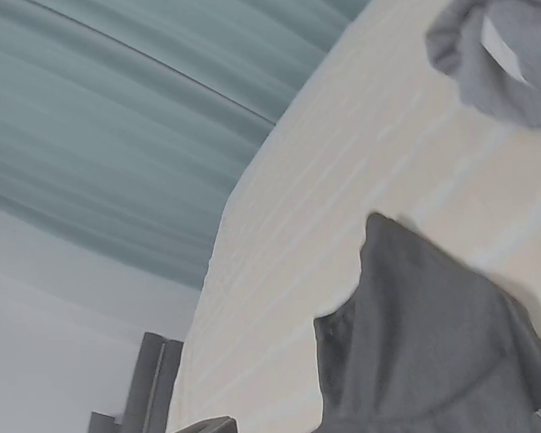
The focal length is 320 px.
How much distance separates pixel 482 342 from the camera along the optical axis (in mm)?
128

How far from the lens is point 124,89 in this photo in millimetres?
1588

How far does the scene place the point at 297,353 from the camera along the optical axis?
33.1 centimetres

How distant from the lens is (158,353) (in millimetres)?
2205

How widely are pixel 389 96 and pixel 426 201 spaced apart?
216 millimetres

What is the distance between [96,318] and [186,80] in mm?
1710

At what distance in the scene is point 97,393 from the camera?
6.583ft

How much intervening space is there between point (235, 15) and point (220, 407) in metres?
1.36

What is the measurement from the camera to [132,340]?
91.38 inches

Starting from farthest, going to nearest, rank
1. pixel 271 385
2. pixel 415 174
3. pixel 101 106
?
pixel 101 106, pixel 271 385, pixel 415 174

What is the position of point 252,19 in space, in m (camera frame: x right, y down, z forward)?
(-0.111, -0.798, 1.267)

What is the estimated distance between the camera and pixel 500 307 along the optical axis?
0.404 ft

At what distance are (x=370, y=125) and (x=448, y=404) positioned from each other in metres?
0.35

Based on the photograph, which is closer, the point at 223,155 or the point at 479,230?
the point at 479,230

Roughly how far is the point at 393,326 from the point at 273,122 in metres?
1.46

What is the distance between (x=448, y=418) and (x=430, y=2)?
0.55m

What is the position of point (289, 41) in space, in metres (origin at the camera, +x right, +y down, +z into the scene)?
(0.045, -0.723, 1.298)

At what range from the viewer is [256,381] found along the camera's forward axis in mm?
406

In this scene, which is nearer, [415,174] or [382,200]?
[415,174]

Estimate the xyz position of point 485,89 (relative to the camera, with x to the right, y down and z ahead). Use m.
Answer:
(0.141, -0.094, 0.185)

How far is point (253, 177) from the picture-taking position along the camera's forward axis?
116.7 cm

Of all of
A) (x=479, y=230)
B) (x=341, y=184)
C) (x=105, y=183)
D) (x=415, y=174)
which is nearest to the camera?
(x=479, y=230)

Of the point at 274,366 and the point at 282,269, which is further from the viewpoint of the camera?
the point at 282,269
